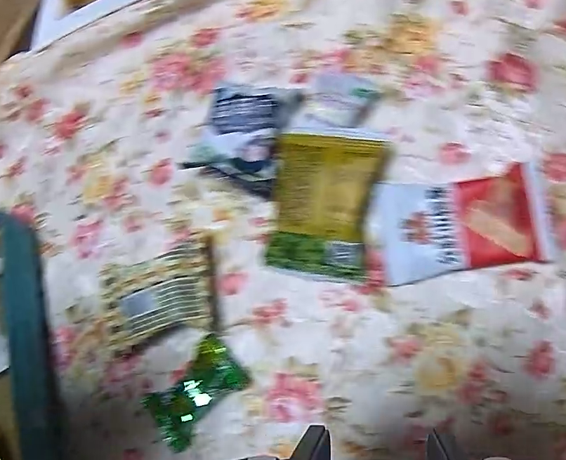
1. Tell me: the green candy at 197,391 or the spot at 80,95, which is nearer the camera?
Going with the green candy at 197,391.
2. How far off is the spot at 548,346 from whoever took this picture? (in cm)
The camera is 20.6 cm from the spot at 548,346.
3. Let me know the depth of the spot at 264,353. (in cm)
It's about 24.7 cm away.
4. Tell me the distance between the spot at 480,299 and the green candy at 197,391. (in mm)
Somewhere around 143 mm.
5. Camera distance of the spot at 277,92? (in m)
Maybe 0.262 m.
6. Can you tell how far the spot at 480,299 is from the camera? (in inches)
Roughly 8.7 in from the viewpoint.
